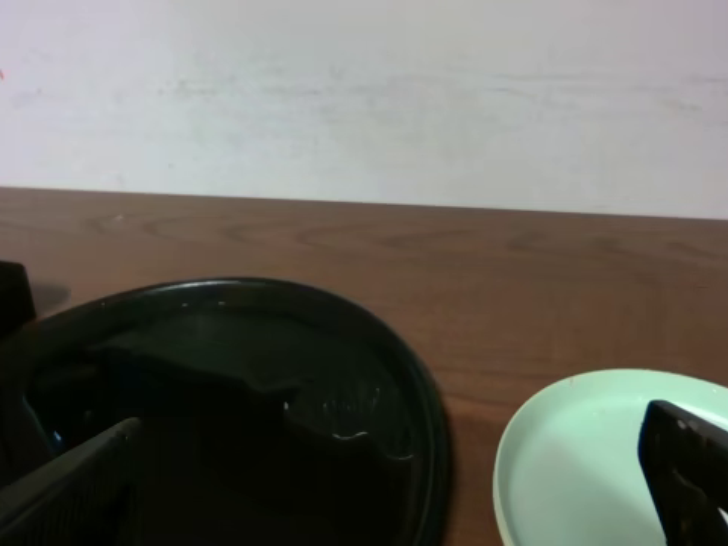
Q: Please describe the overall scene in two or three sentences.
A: A brown wood-grain surface holds a large, dark, round vessel on the left and a pale green plate on the right. Dark gripper fingers enter the view from the lower left and right edges. A pale, slightly marked wall or panel fills the background.
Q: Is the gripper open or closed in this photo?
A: The gripper is open.
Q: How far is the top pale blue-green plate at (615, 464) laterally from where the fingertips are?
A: Right: 13.3 centimetres
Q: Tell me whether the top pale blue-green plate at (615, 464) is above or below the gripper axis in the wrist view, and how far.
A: Down: 14.8 centimetres
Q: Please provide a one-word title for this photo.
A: Tableware
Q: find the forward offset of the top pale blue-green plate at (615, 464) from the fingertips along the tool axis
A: About 14.0 centimetres
